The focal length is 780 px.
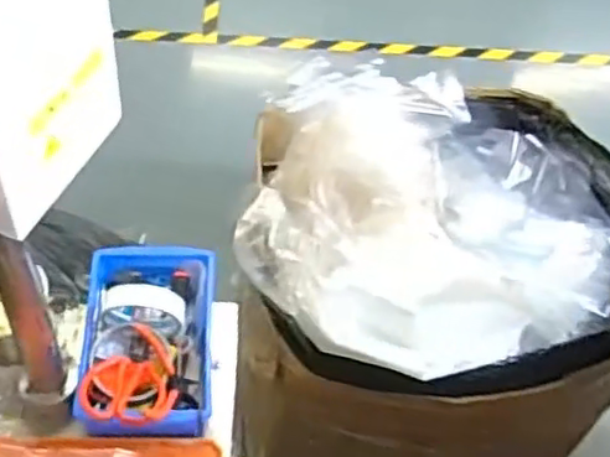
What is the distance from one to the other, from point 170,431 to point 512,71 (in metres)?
1.753

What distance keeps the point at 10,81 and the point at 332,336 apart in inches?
29.95

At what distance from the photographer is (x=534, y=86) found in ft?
7.529

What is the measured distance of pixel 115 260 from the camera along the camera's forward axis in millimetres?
851

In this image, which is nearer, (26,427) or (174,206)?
(26,427)

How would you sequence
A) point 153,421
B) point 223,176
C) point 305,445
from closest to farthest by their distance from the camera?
point 153,421
point 305,445
point 223,176

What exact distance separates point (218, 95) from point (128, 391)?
60.80 inches

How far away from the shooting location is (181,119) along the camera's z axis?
2.238 m

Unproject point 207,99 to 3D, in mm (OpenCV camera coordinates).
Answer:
(-281, -370, 2213)

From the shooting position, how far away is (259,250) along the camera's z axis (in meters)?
1.092

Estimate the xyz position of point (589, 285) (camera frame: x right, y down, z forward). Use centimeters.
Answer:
(39.2, 7.7, 112.8)

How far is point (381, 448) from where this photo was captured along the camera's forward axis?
4.556 feet

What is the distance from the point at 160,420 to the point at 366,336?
40.4cm

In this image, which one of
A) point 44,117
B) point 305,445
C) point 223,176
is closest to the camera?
point 44,117

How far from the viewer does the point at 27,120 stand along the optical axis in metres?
0.419

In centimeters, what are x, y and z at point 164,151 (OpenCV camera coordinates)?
(-41.4, -22.6, 226.1)

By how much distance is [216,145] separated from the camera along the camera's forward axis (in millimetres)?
2238

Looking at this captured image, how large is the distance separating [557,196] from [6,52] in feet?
3.466

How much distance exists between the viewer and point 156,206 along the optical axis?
2.285 m

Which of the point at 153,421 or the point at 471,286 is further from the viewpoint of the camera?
the point at 471,286

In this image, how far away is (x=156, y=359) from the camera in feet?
2.603

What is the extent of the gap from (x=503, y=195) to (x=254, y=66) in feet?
3.464

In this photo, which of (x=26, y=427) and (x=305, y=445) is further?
(x=305, y=445)
